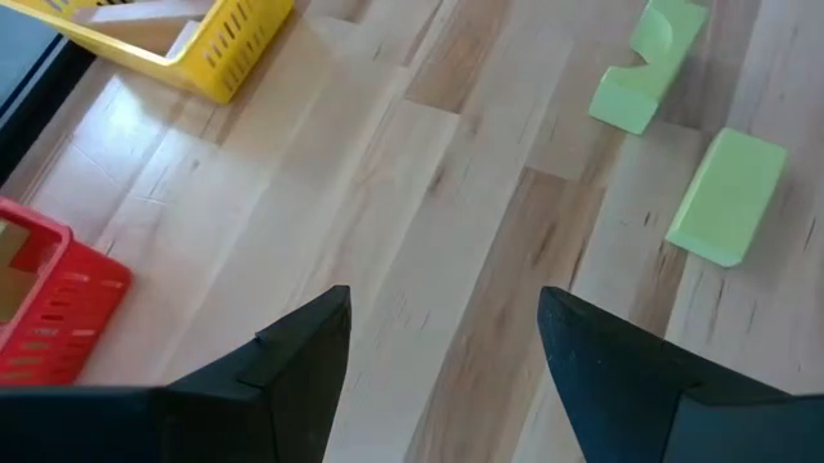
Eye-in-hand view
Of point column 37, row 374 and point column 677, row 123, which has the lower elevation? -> It's point column 677, row 123.
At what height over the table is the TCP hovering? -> I'd estimate 100 millimetres.
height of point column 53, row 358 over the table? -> It's 24 millimetres up.
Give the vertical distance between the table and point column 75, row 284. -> It's 38 millimetres up.
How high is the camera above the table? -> It's 211 millimetres up.
